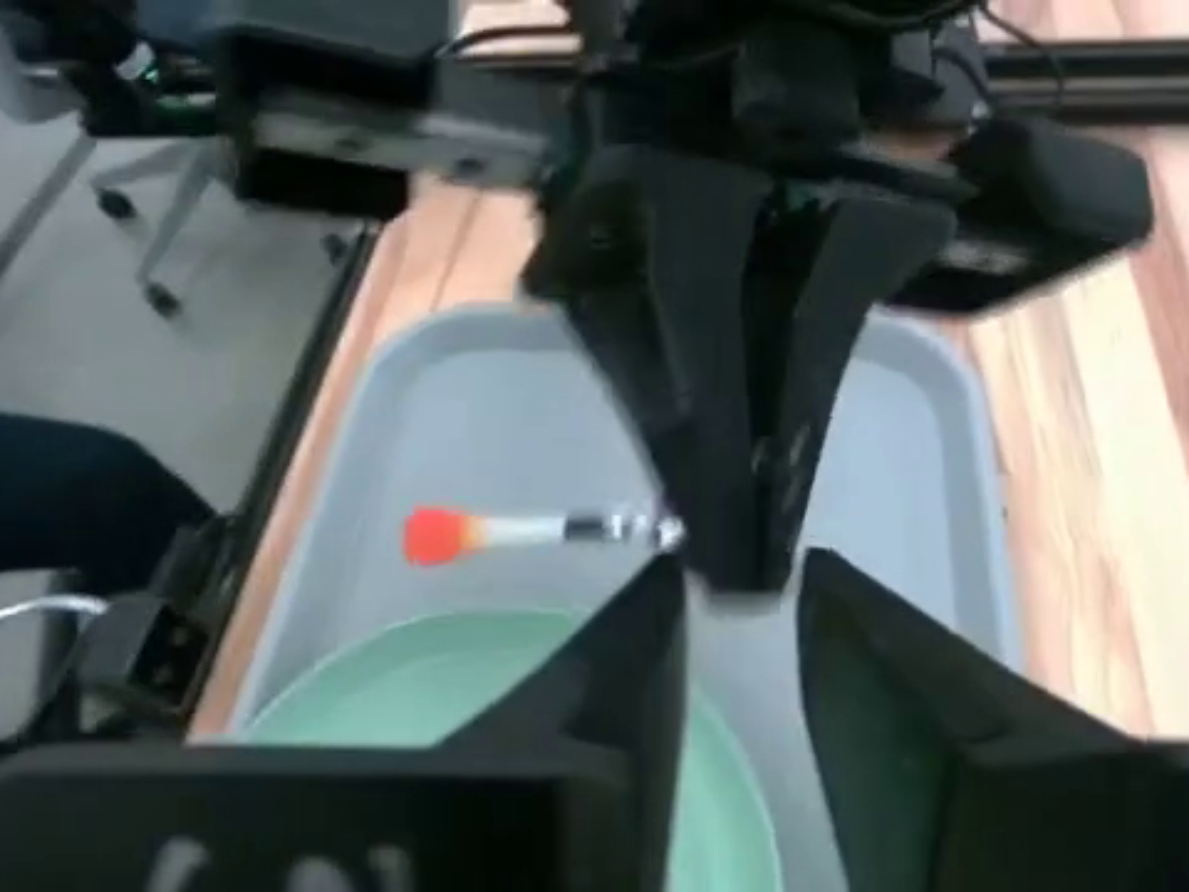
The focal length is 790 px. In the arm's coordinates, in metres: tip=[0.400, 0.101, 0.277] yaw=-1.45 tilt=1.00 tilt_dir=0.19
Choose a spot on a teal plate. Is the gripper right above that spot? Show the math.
Teal plate: pixel (390, 695)
Spot straight below the gripper: (758, 884)
Gap right in the picture ≈ -0.167 m
Gap up in the picture ≈ 0.079 m
Picture right, in the arm's axes = (cos(yaw), sin(yaw)) = (cos(-1.45), sin(-1.45)) = (0.121, -0.993)
Picture up, in the arm's axes = (-sin(yaw), cos(yaw)) = (0.993, 0.121)
Move = gap right × picture right + gap up × picture up = -0.167 × (0.121, -0.993) + 0.079 × (0.993, 0.121) = (0.058, 0.175) m
Goal = tip + move = (0.400, 0.101) + (0.058, 0.175) = (0.458, 0.276) m
Distance to move = √(0.058² + 0.175²) = 0.184 m
Lined up (within 0.02 m)? 0.184 ≥ 0.02, so no
